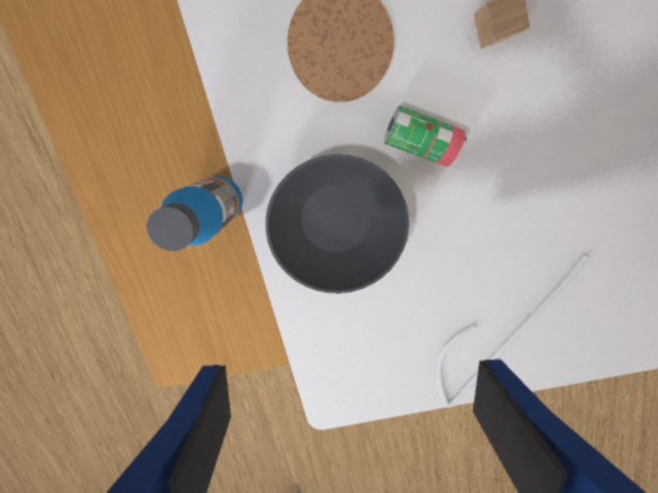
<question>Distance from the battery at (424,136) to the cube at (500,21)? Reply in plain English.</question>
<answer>Straight-line distance, the cube at (500,21) to the battery at (424,136): 3.9 inches.</answer>
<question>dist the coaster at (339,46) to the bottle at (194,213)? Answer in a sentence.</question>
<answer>The vector from the coaster at (339,46) to the bottle at (194,213) has a length of 7.2 inches.</answer>
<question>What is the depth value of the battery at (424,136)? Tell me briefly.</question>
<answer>The battery at (424,136) is at a depth of 11.4 inches.</answer>
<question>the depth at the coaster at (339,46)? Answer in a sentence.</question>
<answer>From the lens, the coaster at (339,46) is about 11.6 inches away.</answer>
